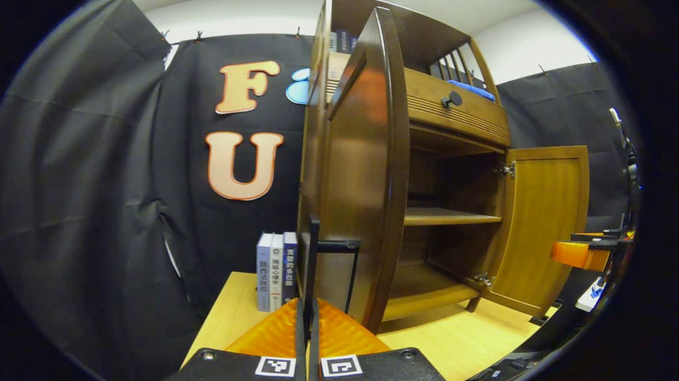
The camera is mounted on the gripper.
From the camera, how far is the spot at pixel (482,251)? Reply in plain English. The camera is 60.6 centimetres from the spot at pixel (482,251).
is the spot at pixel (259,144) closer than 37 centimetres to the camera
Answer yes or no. no
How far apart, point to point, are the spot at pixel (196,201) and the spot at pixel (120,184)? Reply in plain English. It comes to 36.2 centimetres.
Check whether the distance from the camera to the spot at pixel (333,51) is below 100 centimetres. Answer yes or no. yes
